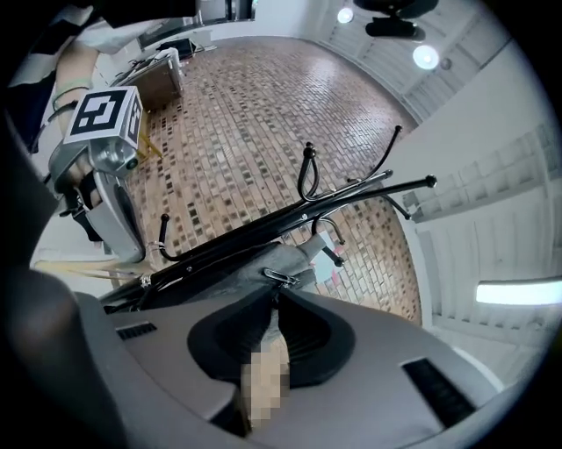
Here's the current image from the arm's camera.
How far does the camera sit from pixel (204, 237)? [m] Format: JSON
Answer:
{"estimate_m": 0.748}
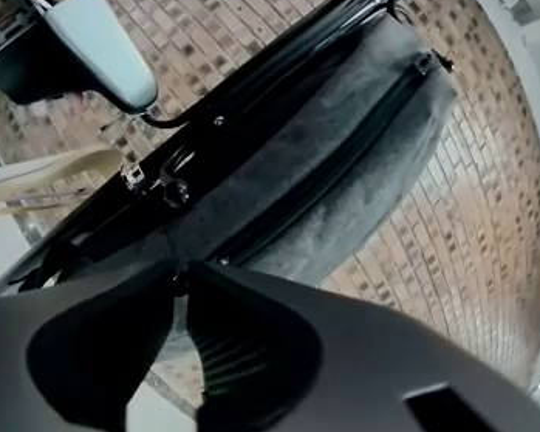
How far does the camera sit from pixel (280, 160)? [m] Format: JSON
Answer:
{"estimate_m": 0.133}
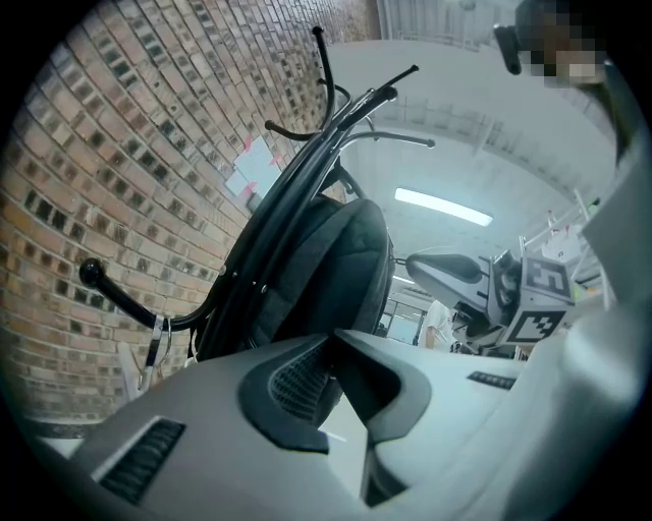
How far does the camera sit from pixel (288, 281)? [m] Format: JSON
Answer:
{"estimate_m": 0.170}
